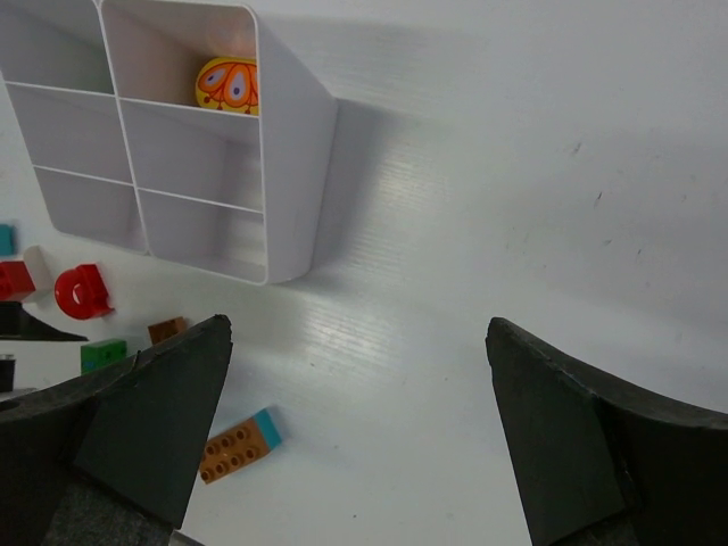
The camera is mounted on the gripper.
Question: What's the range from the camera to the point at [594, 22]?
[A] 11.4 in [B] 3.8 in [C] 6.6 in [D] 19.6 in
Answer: A

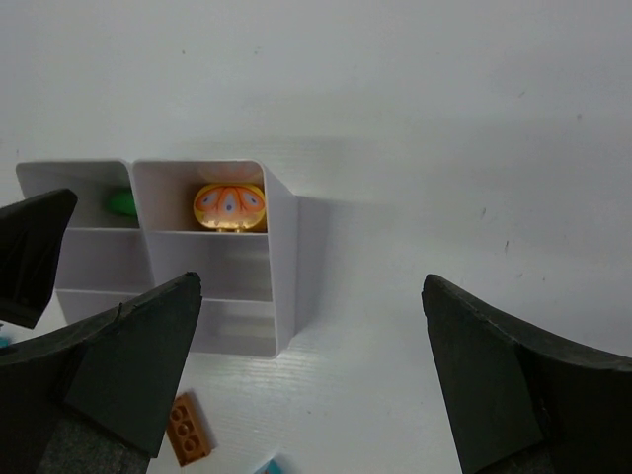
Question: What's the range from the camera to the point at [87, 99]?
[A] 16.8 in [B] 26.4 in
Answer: A

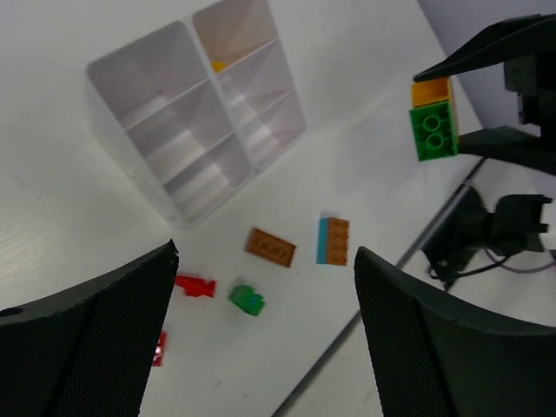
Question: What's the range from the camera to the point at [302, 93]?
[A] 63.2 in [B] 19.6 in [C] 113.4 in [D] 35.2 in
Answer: B

